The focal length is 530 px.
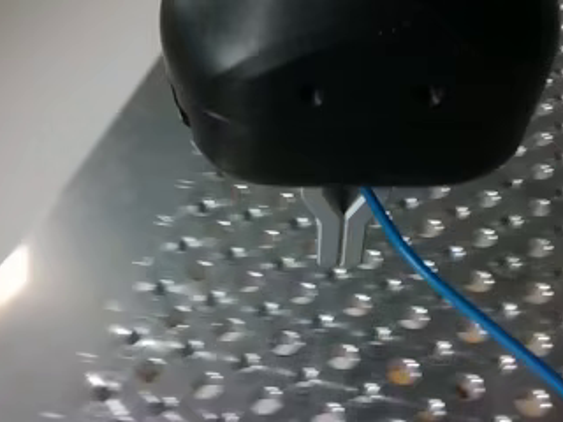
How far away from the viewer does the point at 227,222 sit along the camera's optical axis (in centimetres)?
21.6

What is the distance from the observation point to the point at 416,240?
0.20 meters

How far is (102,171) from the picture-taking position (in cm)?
23.8

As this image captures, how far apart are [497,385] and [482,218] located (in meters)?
0.07

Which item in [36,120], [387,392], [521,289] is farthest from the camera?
[36,120]

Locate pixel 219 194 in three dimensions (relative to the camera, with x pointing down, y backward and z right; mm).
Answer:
(-7, -226, -26)

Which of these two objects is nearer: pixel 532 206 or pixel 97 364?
pixel 97 364

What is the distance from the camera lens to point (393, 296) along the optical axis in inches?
7.47

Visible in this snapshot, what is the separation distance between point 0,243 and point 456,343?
0.588 ft

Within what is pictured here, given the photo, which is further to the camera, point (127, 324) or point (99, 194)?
point (99, 194)

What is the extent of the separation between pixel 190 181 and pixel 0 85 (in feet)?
0.43

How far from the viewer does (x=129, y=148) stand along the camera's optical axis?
0.809 feet

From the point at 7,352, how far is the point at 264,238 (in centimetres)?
9.8

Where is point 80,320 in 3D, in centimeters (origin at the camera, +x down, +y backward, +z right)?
(3.9, -19.2, -7.1)

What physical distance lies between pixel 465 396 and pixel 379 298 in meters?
0.04

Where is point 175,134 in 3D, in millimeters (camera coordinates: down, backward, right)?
(-35, -251, -49)

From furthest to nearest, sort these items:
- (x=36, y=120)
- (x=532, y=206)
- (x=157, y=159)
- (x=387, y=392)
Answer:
(x=36, y=120)
(x=157, y=159)
(x=532, y=206)
(x=387, y=392)

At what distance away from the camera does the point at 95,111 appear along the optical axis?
0.27m

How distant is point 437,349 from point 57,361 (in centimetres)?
12.8

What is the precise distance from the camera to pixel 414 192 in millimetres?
219

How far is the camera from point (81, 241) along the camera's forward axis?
21.4cm

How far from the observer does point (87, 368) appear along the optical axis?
0.591 feet

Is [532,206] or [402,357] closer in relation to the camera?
[402,357]
